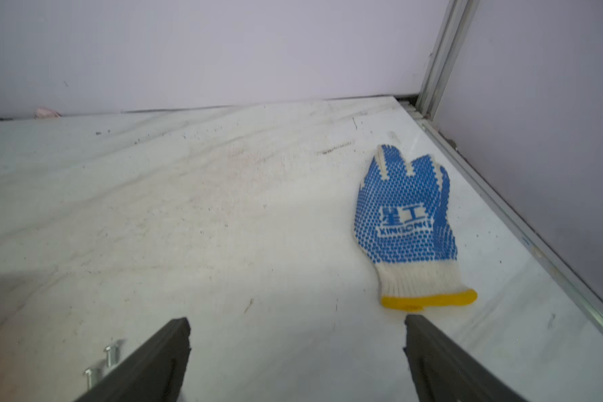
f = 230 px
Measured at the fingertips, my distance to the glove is 15.9 centimeters.
